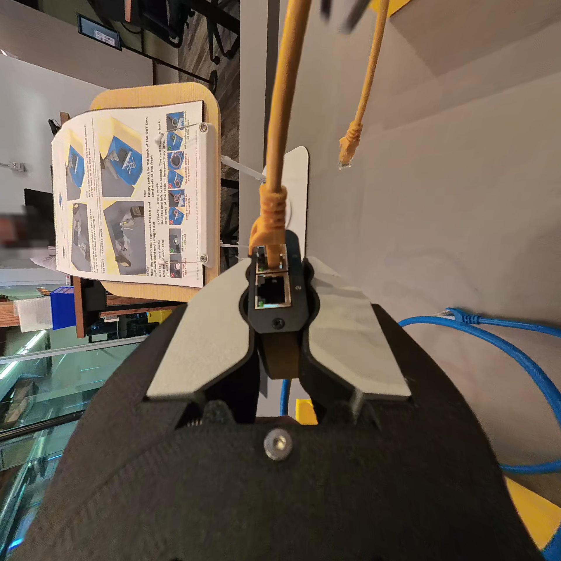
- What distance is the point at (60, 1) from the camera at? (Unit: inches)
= 171.7
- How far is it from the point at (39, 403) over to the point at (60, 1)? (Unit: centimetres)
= 724.5
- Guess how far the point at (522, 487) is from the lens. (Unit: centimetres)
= 20.3
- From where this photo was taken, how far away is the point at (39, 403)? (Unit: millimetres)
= 3948
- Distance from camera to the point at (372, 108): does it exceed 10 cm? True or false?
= true
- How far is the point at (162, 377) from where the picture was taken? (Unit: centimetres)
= 6.6
